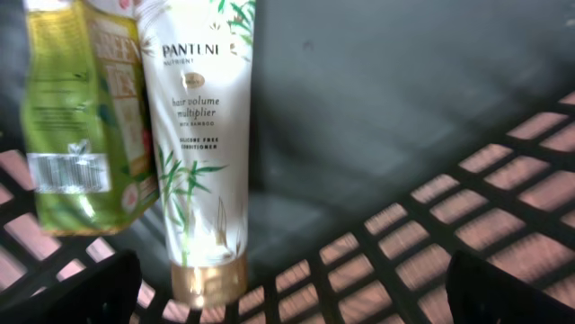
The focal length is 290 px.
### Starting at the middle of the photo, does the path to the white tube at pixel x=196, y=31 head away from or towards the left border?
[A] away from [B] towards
[B]

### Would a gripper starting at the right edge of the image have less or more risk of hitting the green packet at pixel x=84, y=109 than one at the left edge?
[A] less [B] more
[A]

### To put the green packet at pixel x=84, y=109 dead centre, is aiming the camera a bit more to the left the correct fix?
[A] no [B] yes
[B]

